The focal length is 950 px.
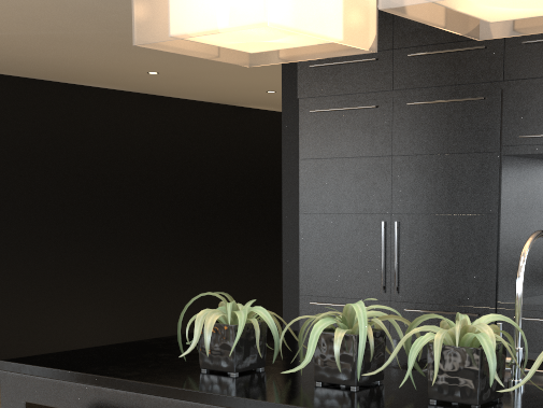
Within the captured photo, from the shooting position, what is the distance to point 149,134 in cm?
1014

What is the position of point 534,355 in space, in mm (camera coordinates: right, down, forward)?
(868, 494, 3054)

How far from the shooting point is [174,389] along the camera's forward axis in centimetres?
254

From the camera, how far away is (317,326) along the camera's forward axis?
2.52 m

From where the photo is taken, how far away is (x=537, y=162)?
567 centimetres

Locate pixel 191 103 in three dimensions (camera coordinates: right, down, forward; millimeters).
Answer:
(-852, -1058, 10633)

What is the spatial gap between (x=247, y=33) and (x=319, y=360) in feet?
3.46

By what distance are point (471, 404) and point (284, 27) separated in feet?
3.91

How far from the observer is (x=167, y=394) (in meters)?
2.56

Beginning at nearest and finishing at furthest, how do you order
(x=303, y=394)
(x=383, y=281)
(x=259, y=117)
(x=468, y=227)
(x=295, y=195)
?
(x=303, y=394)
(x=468, y=227)
(x=383, y=281)
(x=295, y=195)
(x=259, y=117)

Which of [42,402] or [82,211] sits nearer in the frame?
[42,402]

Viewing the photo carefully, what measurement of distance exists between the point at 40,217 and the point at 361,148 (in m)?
4.18

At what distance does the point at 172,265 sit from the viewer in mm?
10354

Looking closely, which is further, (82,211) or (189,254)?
(189,254)

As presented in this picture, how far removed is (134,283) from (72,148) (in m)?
1.53

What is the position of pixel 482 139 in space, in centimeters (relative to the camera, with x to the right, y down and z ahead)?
(118, -36, 538)

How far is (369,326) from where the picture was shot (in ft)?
8.17

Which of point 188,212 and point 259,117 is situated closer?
point 188,212

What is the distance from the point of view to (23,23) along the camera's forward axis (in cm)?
647

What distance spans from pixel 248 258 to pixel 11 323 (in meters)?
3.35

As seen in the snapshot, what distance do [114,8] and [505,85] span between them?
7.77ft

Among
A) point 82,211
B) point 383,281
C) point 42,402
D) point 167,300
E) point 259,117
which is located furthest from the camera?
point 259,117

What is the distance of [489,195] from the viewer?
5.34 m
